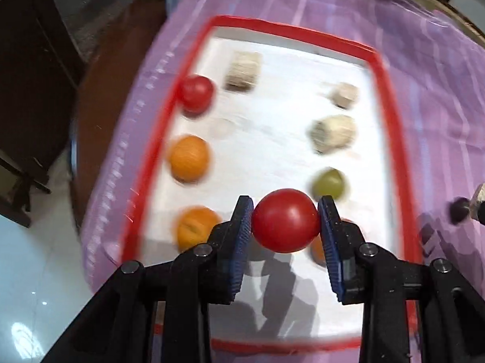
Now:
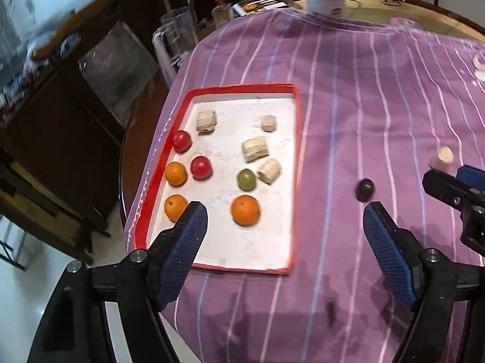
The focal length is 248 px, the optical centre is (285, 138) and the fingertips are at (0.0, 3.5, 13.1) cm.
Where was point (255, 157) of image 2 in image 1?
[337, 147]
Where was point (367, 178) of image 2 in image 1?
[462, 197]
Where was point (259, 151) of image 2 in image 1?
[348, 140]
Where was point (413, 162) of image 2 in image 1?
[484, 180]
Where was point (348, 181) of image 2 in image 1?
[442, 198]
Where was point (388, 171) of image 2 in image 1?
[469, 188]
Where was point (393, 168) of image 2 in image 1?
[473, 185]
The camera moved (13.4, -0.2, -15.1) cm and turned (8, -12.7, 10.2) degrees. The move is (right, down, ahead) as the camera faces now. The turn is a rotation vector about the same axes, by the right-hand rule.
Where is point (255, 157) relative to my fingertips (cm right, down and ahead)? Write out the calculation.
In image 1: (337, 147)
Lens distortion: small
With the camera's turn undone = (337, 147) rotated by (-8, 12.7, -10.2) degrees = (403, 169)
Disparity in x = 403 − 255 = 148 px
Pixels from centre = 403 − 285 = 118 px
Depth = (focal length × move right − pixels from centre × move ahead) / disparity = (248 × 13.4 − 118 × (-15.1)) / 148 = (3323.2 − (-1781.8)) / 148 = 5105 / 148 = 34.5 cm
Right of the camera = (x − centre x) × depth / focal length = (255 − 285) × 34.5 / 248 = -4.2 cm
Down from the camera = (y − centre y) × depth / focal length = (157 − 138) × 34.5 / 248 = 2.6 cm
From the fingertips = (right, down, depth) − fingertips = (-4.2, 2.6, 34.5) − (0.0, 3.5, 13.1) = (-4.2, -0.9, 21.4) cm
Between the fingers? no
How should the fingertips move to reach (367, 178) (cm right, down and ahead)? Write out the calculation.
In image 1: (462, 197)
Lens distortion: too large to triangulate
Depth ≈ 29.7 cm
Right of the camera ≈ 10.2 cm
Down from the camera ≈ 5.1 cm
From the fingertips = (right, down, depth) − fingertips = (10.2, 5.1, 29.7) − (0.0, 3.5, 13.1) = (10.2, 1.6, 16.6) cm
Between the fingers? no
